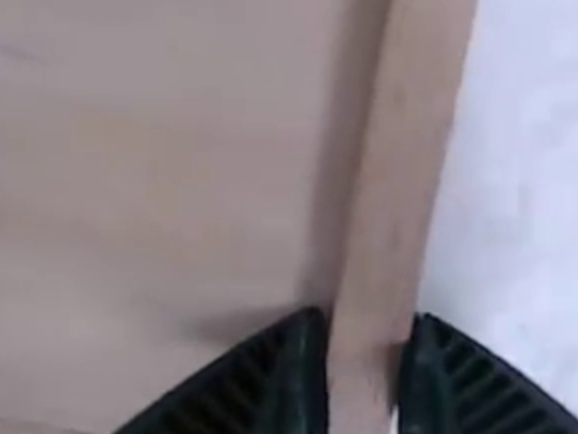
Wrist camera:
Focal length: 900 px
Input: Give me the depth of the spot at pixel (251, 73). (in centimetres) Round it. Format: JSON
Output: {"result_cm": 11}
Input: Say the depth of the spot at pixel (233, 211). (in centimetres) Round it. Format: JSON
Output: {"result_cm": 11}
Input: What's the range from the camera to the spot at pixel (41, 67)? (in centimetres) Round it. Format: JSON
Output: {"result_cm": 11}
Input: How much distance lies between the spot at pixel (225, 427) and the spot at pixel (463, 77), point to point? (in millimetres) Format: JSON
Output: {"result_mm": 49}
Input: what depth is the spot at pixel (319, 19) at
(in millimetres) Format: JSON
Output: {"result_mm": 103}
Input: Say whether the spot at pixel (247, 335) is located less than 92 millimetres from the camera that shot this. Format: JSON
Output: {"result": false}
